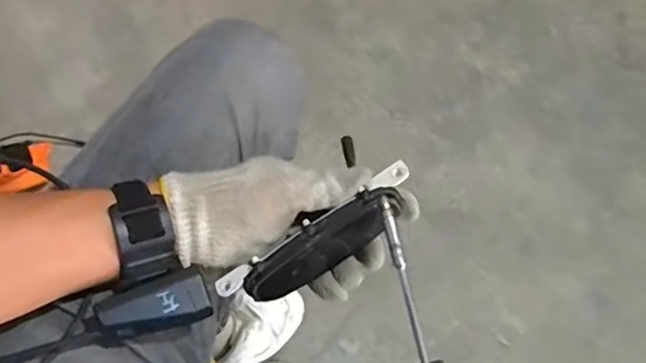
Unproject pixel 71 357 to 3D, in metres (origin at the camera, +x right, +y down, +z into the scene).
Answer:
(-0.167, 0.117, 0.396)

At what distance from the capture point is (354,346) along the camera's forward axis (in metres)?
0.880

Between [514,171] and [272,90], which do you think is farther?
[514,171]

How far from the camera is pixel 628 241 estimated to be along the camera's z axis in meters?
0.875

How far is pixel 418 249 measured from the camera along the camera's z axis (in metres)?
0.893

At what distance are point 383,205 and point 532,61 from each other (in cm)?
62.0

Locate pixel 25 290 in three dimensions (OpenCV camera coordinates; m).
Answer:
(-0.178, 0.065, 0.357)

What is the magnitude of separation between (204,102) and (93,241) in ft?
0.460

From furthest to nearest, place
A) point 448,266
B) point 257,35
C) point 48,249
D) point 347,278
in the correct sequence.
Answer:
point 448,266 > point 257,35 > point 347,278 > point 48,249

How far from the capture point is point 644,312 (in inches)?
33.46

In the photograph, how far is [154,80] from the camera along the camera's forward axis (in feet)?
1.557

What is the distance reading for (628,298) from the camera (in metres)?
0.860

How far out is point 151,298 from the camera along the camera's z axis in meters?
0.381

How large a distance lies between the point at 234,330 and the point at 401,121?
16.14 inches

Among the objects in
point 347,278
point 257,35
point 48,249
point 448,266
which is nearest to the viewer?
point 48,249

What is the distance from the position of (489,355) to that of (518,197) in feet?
0.786

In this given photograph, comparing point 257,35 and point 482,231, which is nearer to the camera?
point 257,35

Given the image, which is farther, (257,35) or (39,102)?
(39,102)

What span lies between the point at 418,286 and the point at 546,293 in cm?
18.3

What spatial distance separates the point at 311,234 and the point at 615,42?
30.52 inches

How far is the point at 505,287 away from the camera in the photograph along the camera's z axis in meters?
0.867

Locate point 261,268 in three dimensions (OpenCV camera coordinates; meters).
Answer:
(-0.043, 0.061, 0.418)

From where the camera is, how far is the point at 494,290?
868 millimetres
